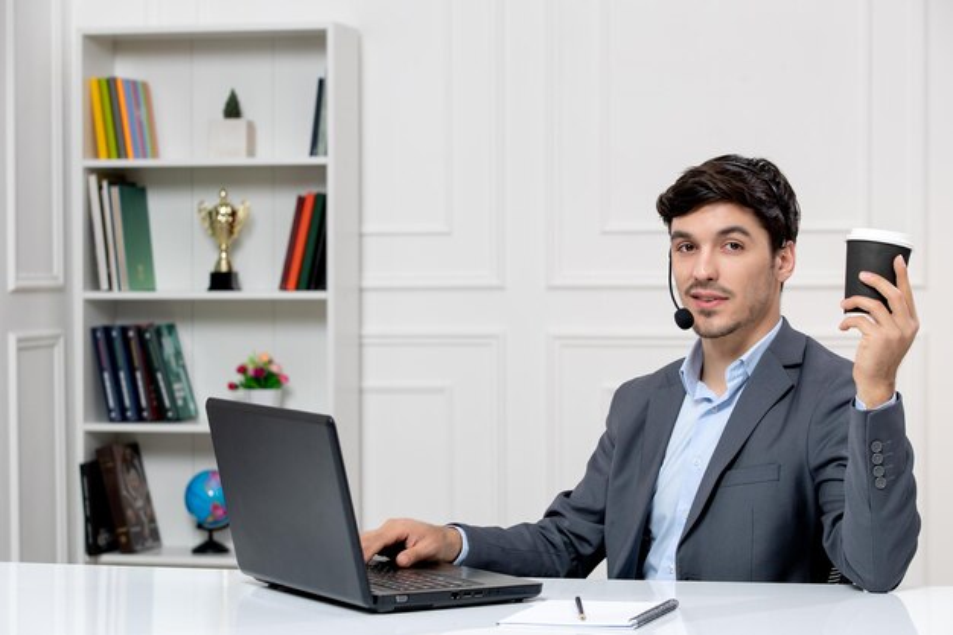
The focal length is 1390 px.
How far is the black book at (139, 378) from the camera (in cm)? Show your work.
Endpoints: (131, 325), (152, 421)
Physical size ~ 29.9 cm
Size in pixels = sqrt((152 - 131)**2 + (421 - 325)**2) = 98 px
Distance = focal length * physical size / size in pixels = 1390 * 29.9 / 98 = 424.1 cm
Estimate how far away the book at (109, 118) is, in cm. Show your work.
Endpoints: (103, 78), (113, 158)
Physical size ~ 24.8 cm
Size in pixels = sqrt((113 - 103)**2 + (158 - 78)**2) = 81 px
Distance = focal length * physical size / size in pixels = 1390 * 24.8 / 81 = 425.6 cm
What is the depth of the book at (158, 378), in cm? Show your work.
Endpoints: (147, 324), (170, 421)
Physical size ~ 30.3 cm
Size in pixels = sqrt((170 - 147)**2 + (421 - 324)**2) = 100 px
Distance = focal length * physical size / size in pixels = 1390 * 30.3 / 100 = 421.2 cm
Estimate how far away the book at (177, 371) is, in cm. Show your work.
Endpoints: (164, 323), (190, 420)
Physical size ~ 31.3 cm
Size in pixels = sqrt((190 - 164)**2 + (420 - 323)**2) = 100 px
Distance = focal length * physical size / size in pixels = 1390 * 31.3 / 100 = 435.1 cm
